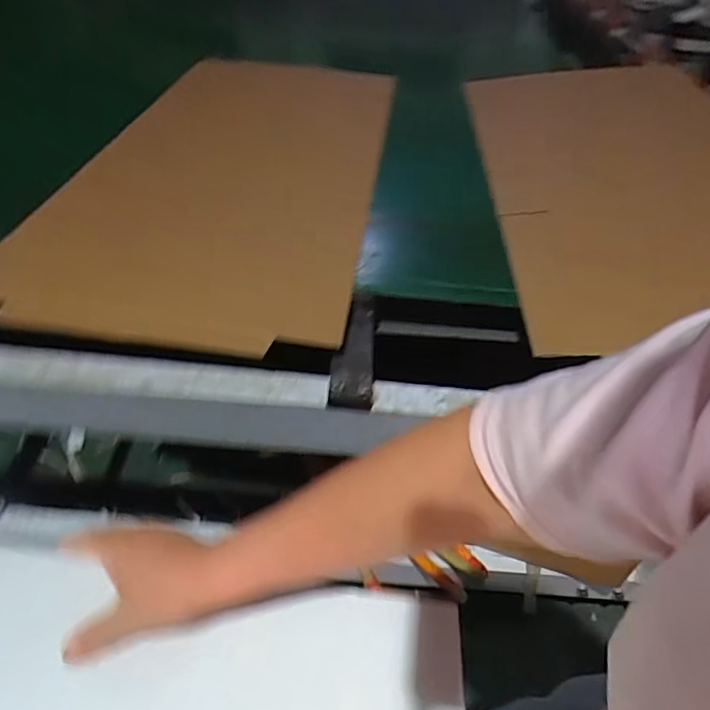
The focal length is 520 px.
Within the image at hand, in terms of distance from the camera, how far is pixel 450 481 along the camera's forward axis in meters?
0.316

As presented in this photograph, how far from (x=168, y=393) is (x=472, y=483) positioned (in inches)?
20.21

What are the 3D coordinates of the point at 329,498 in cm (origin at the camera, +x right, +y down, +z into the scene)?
(-1.6, 9.1, 33.2)

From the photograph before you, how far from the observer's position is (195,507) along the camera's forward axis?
138.3 centimetres

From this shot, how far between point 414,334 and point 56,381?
0.542 m

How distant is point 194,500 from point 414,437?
3.915ft

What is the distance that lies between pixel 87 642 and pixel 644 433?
38.1cm

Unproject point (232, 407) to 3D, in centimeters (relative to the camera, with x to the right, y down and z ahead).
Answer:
(-16.8, 7.2, 71.9)

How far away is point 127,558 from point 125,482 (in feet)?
3.805

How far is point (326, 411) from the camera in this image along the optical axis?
0.718 meters

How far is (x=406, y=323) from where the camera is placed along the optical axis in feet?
2.956

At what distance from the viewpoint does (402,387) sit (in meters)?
0.747

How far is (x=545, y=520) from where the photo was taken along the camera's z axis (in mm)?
286

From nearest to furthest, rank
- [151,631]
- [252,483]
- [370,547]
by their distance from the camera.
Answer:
[370,547] < [151,631] < [252,483]

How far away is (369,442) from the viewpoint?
75.7 centimetres

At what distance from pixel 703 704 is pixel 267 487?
50.70 inches

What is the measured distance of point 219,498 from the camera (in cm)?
138.4

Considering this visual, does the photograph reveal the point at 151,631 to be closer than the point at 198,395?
Yes

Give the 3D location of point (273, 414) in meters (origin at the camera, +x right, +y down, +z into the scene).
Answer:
(-0.113, 0.083, 0.726)

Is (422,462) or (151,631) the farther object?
(151,631)

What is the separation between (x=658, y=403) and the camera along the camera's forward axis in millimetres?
217

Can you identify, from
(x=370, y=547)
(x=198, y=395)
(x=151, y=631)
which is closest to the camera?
(x=370, y=547)

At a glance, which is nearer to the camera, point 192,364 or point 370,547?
point 370,547
